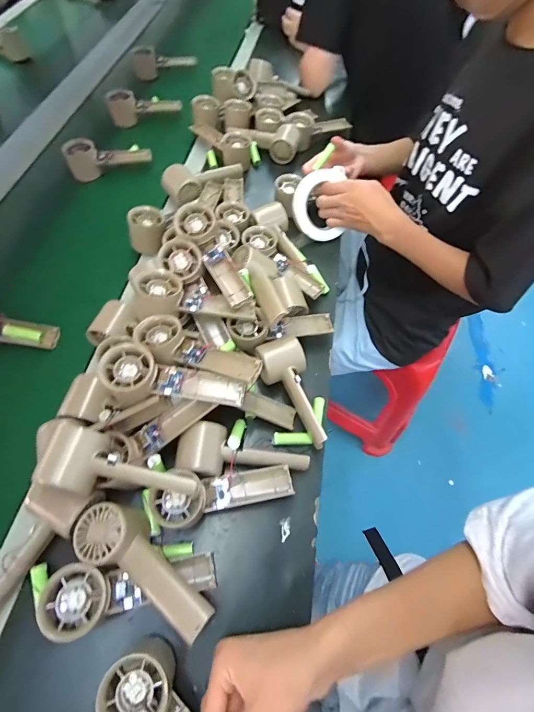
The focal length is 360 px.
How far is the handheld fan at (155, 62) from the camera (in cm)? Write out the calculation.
Edge pixels: (130, 62), (197, 62)
True span ~ 17.7 cm
Span in the image = 197 - 130 = 67 px
Depth = focal length * true span / span in the image = 360 * 17.7 / 67 = 95.1 cm
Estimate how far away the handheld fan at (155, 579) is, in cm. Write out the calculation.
Edge pixels: (82, 513), (213, 615)
True span ~ 16.8 cm
Span in the image = sqrt((213 - 82)**2 + (615 - 513)**2) = 166 px
Depth = focal length * true span / span in the image = 360 * 16.8 / 166 = 36.4 cm
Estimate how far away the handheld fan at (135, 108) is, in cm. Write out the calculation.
Edge pixels: (113, 123), (180, 101)
True span ~ 16.4 cm
Span in the image = sqrt((180 - 113)**2 + (123 - 101)**2) = 71 px
Depth = focal length * true span / span in the image = 360 * 16.4 / 71 = 83.2 cm
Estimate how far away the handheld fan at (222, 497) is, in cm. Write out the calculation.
Edge pixels: (151, 512), (290, 472)
True span ~ 16.6 cm
Span in the image = sqrt((290 - 151)**2 + (512 - 472)**2) = 145 px
Depth = focal length * true span / span in the image = 360 * 16.6 / 145 = 41.2 cm
